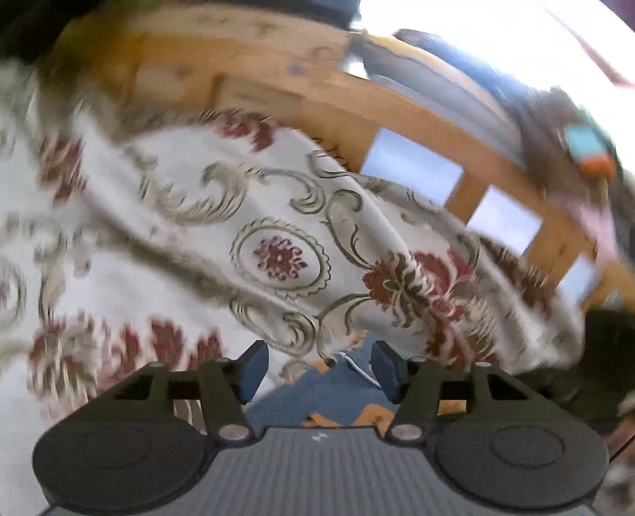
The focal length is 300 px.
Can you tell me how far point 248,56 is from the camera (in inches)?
13.26

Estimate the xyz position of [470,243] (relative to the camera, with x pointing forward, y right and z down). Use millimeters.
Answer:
(296, 165, -37)

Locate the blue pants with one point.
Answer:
(330, 393)

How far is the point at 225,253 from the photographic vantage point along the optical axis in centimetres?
24.2

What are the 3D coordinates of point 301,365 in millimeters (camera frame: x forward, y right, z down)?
(216, -15, 67)

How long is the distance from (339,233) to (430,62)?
311 mm

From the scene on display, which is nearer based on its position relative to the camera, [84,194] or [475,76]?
[84,194]

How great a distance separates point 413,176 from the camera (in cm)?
41.8

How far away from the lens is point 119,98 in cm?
37.9

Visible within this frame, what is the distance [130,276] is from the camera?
8.10 inches

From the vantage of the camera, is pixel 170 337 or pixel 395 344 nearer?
pixel 170 337

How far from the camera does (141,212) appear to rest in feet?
0.748

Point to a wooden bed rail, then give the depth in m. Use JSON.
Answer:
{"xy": [397, 115], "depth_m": 0.363}

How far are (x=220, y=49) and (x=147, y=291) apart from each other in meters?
0.384

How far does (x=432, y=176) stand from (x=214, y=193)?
32.1 cm

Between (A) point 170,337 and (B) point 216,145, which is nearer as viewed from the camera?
(A) point 170,337

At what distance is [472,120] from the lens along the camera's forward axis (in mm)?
344

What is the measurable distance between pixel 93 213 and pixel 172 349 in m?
0.173

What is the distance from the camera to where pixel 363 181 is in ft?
1.210

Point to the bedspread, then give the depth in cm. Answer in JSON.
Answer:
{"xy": [198, 222], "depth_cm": 24.3}
